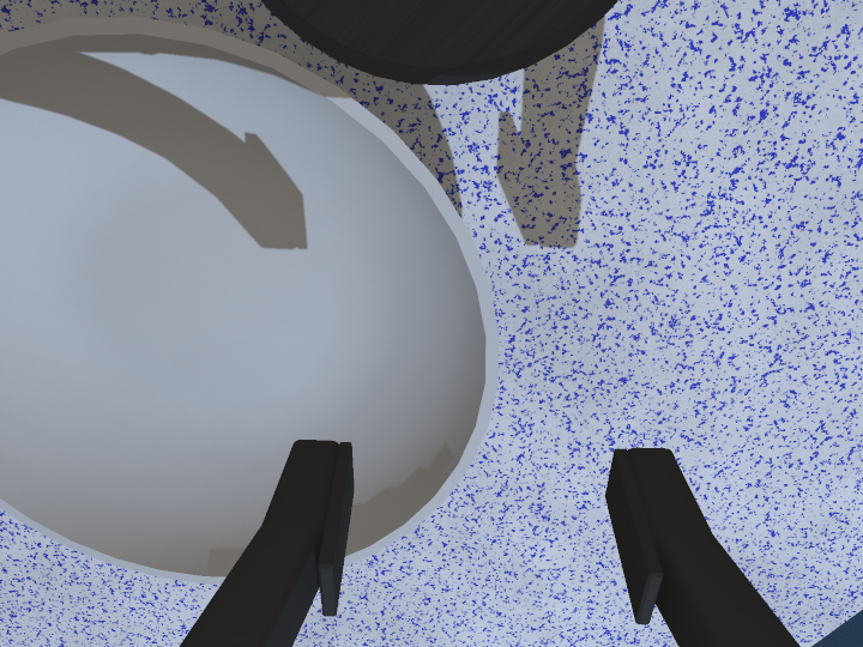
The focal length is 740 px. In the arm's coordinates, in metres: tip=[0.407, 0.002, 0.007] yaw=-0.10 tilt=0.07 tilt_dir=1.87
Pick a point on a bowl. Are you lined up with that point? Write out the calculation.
Bowl: at (219, 297)
Where the gripper would land: (479, 398)
Offset right in the image ≈ -0.068 m
Offset up in the image ≈ 0.010 m
Image right, in the arm's axes = (cos(yaw), sin(yaw)) = (cos(-0.10), sin(-0.10)) = (0.995, -0.100)
Image up, in the arm's axes = (-sin(yaw), cos(yaw)) = (0.100, 0.995)
Move = offset right * image right + offset up * image up = -0.068 * (0.995, -0.100) + 0.010 * (0.100, 0.995) = (-0.067, 0.017) m
Target = tip + move = (0.407, 0.002) + (-0.067, 0.017) = (0.340, 0.019) m
Length of the move = sqrt((-0.067)^2 + 0.017^2) = 0.069 m
Lined up (within 0.02 m)? 0.069 >= 0.02, so no
